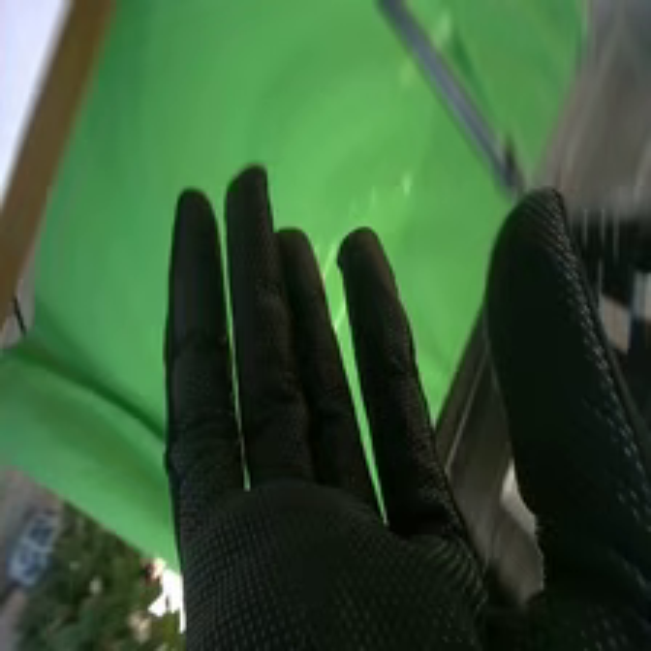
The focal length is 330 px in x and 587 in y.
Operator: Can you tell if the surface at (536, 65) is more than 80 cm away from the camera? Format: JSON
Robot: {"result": true}
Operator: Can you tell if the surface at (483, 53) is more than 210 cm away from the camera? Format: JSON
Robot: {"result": false}
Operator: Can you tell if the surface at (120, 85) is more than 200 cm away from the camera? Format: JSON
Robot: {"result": false}
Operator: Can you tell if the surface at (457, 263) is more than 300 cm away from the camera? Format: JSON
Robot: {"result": false}
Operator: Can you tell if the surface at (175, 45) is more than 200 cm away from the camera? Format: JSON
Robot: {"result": false}
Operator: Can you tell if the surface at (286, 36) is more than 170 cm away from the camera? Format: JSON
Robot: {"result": false}
